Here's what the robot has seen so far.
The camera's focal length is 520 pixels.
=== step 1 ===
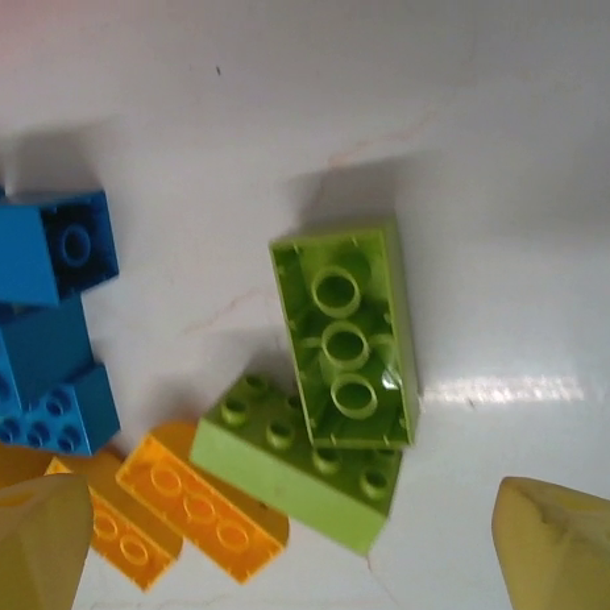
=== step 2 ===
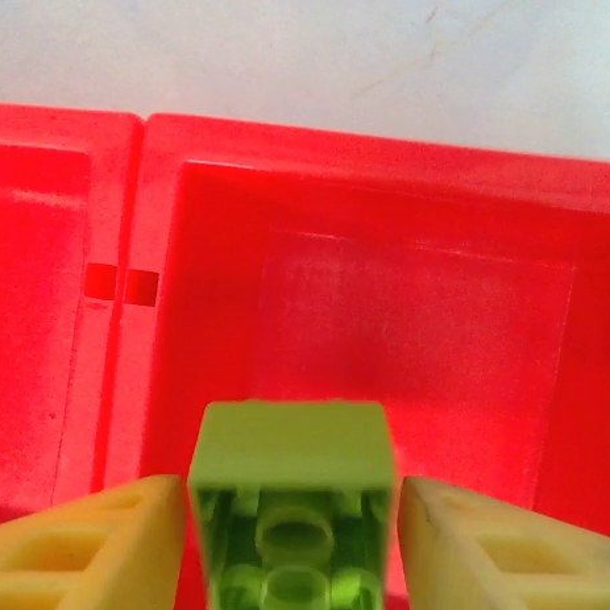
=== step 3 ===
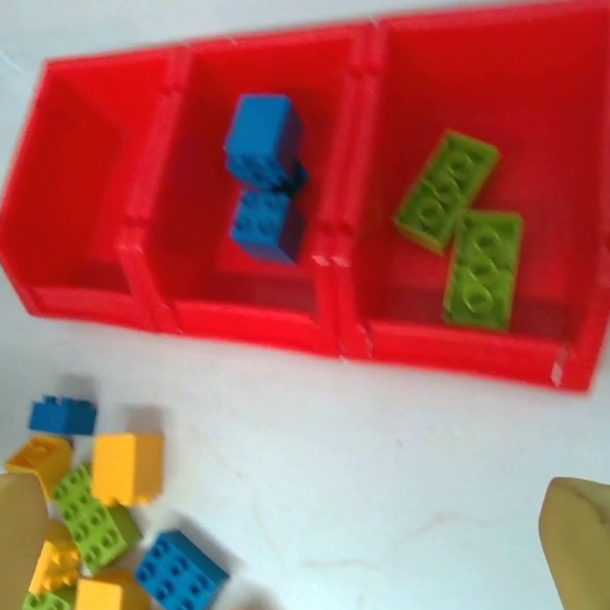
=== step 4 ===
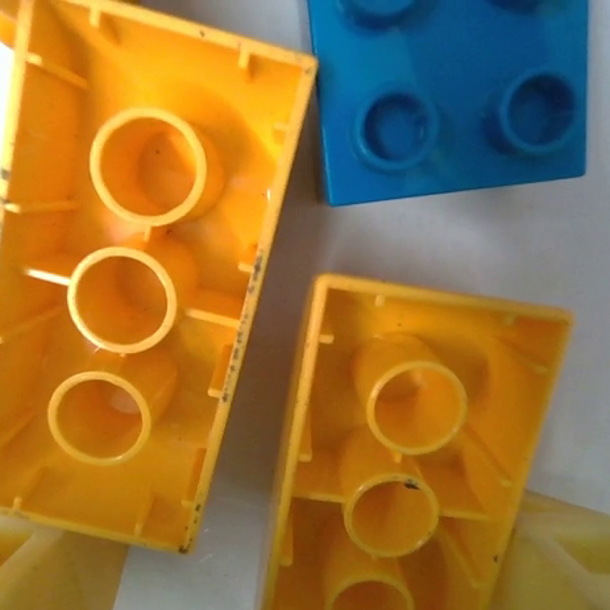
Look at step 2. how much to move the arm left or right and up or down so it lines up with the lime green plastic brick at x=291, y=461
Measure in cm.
Adjust 0.0 centimetres left and 1.5 centimetres up.

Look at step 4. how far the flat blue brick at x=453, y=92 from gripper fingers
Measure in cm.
Close to 7.1 centimetres.

